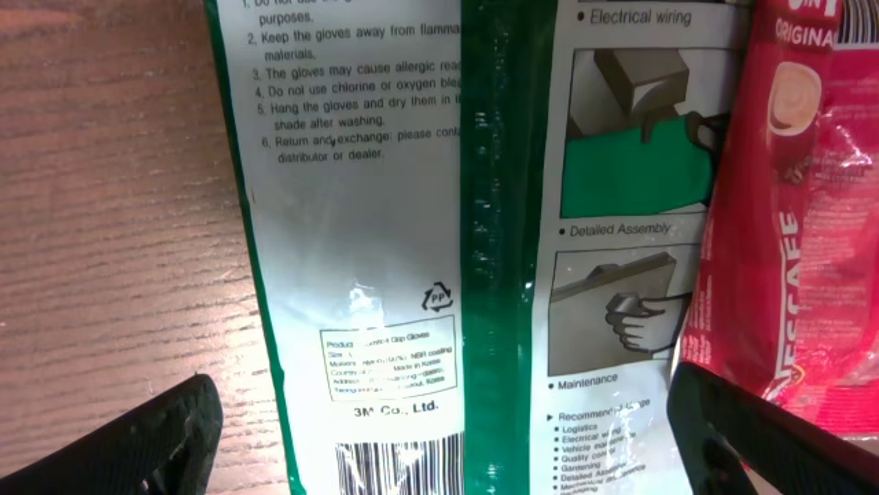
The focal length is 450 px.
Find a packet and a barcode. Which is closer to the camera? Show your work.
Packet: at (339, 69), depth ≈ 9.2 cm
Barcode: at (409, 468), depth ≈ 12.9 cm
Comparison: 9.2 < 12.9
Answer: packet
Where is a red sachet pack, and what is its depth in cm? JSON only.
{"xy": [783, 322], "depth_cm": 10.5}
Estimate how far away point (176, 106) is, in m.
0.125
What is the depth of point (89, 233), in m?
0.129
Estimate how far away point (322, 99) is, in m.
0.094
